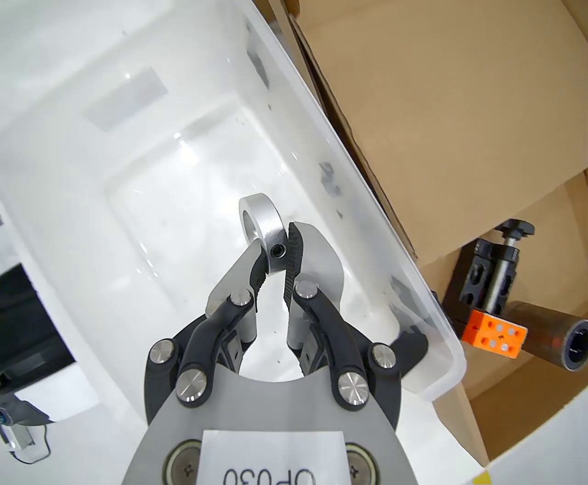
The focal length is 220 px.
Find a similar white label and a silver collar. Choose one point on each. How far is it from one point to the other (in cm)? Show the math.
Similar white label: pixel (272, 459), depth ≈ 4.8 cm
Silver collar: pixel (262, 220), depth ≈ 11.4 cm
Difference in the image plane ≈ 6.1 cm
Depth difference = 11.4 - 4.8 = 6.6 cm
Distance = √(difference in the image plane² + depth difference²) = √(6.1² + 6.6²) = 9.0 cm
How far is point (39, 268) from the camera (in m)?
0.22
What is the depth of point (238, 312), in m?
0.08
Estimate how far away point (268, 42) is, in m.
0.13
